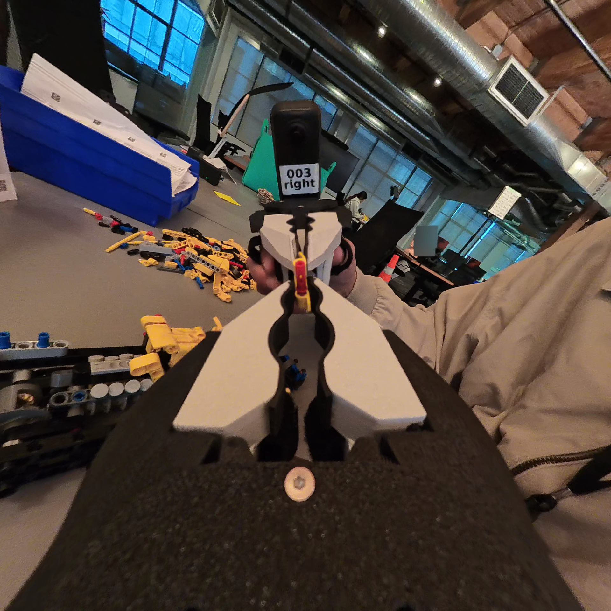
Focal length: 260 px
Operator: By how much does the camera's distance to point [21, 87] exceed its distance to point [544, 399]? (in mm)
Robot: 149mm
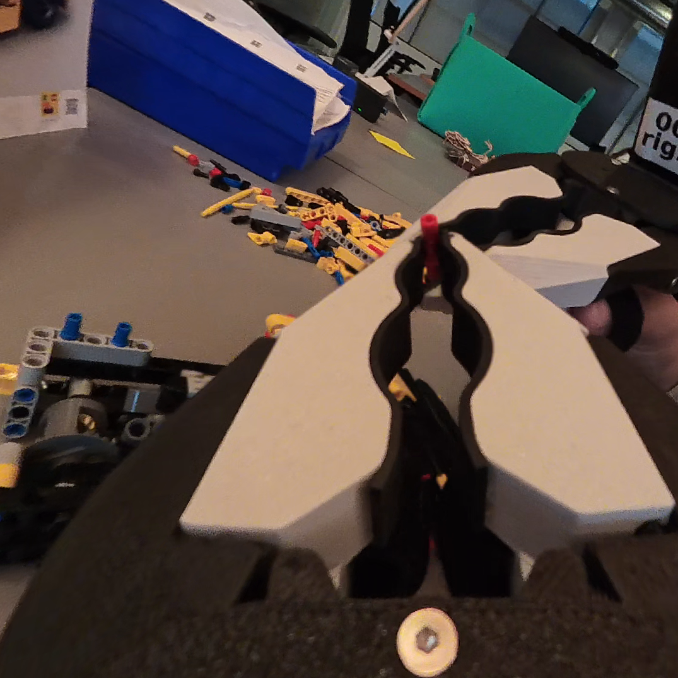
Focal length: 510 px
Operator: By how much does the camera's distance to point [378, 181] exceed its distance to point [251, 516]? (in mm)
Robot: 620mm
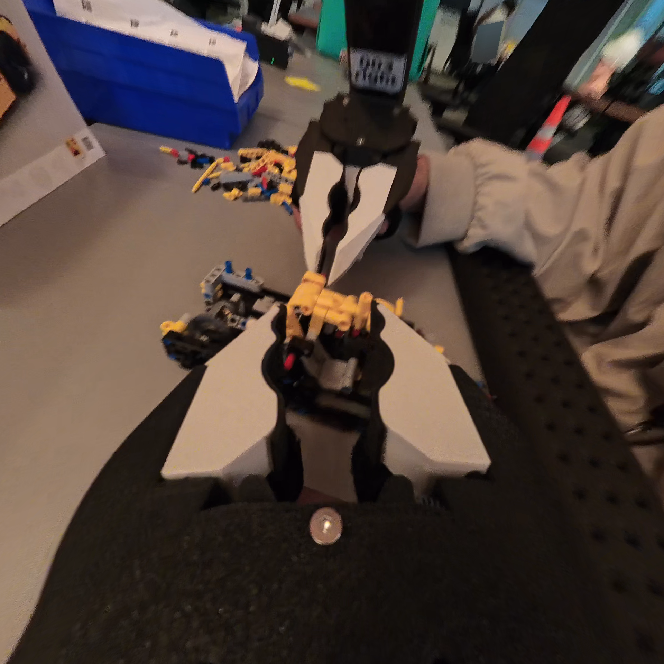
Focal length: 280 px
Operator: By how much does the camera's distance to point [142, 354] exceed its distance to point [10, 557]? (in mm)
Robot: 71mm
